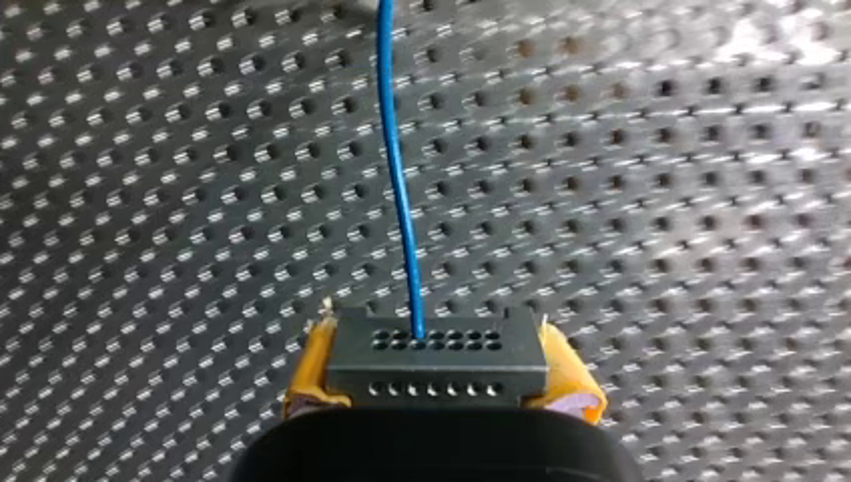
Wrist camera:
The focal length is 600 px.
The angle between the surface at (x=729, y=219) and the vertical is 90°.
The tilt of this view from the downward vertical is 17°.
